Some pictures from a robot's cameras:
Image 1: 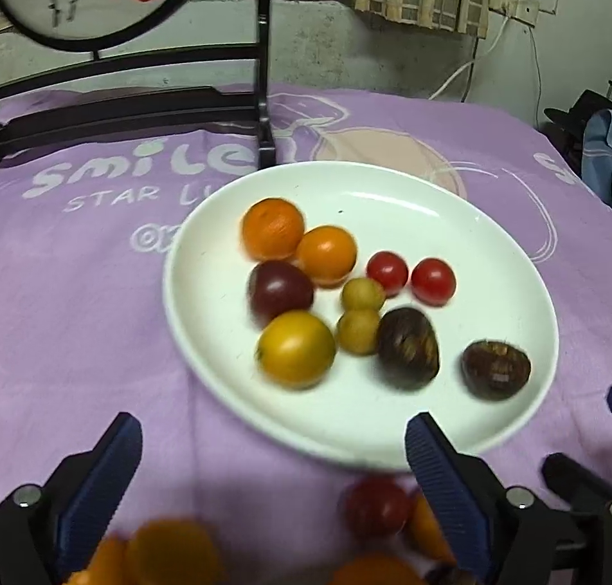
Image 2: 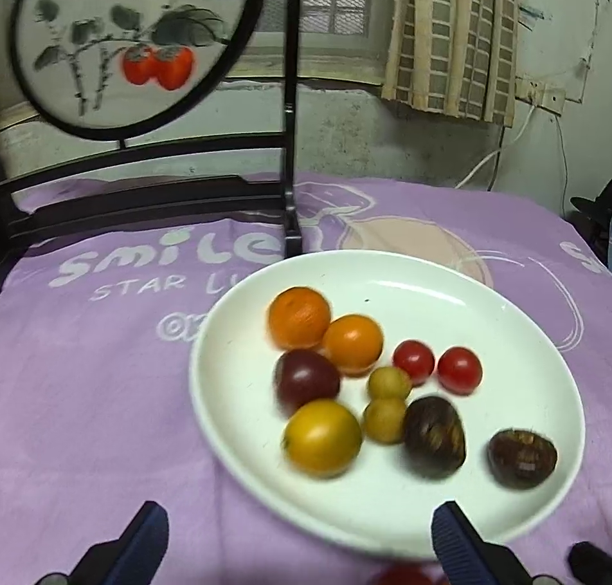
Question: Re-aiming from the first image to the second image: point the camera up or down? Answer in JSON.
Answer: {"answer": "up"}

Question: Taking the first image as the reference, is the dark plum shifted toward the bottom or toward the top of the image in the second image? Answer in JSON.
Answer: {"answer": "toward the bottom"}

